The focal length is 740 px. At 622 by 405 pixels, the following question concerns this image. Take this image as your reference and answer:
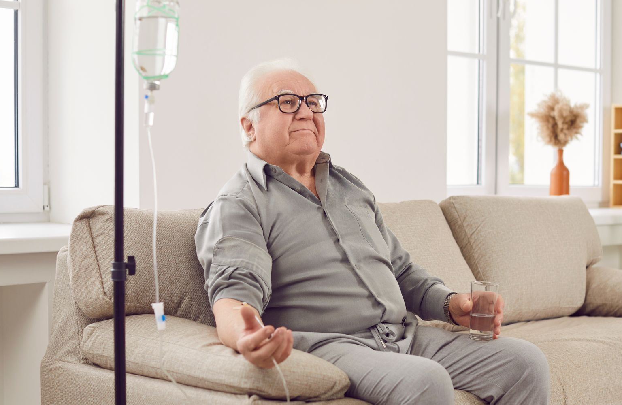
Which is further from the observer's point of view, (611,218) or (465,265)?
(611,218)

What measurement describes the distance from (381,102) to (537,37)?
1.63 metres

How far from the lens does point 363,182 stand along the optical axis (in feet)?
9.15

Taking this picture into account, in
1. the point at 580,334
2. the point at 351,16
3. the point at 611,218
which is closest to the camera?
the point at 580,334

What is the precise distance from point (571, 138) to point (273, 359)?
2.83m

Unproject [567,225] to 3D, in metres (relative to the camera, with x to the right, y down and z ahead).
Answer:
(0.96, 0.09, 2.74)

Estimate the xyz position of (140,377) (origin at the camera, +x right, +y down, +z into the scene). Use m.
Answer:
(-0.36, 0.37, 1.59)

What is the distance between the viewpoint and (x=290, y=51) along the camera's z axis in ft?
8.43

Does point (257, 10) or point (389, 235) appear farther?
point (257, 10)

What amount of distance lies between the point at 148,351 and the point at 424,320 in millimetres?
809

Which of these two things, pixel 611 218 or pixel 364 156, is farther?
pixel 611 218

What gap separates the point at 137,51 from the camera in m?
1.27

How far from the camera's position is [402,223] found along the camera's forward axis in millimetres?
2327

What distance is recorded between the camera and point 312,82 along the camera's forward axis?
1.94m

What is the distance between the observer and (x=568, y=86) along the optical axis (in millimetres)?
4163

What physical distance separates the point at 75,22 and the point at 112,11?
0.66ft

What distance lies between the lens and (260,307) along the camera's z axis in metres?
1.53

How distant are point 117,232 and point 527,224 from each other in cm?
175

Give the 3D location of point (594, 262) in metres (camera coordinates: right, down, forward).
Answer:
(1.10, 0.23, 2.84)

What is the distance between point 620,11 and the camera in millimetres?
4290

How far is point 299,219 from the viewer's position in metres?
1.75

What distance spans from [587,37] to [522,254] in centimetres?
225

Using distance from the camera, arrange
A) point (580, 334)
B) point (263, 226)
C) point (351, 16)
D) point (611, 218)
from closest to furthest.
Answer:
point (263, 226) → point (580, 334) → point (351, 16) → point (611, 218)
